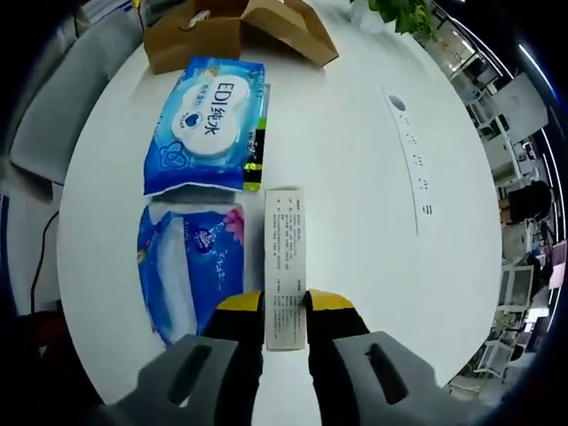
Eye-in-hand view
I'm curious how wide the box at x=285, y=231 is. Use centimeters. about 3 centimeters
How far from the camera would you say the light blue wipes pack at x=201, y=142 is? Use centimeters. about 15 centimeters
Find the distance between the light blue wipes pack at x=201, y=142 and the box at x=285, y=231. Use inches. about 4 inches
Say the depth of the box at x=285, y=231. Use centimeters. about 14 centimeters
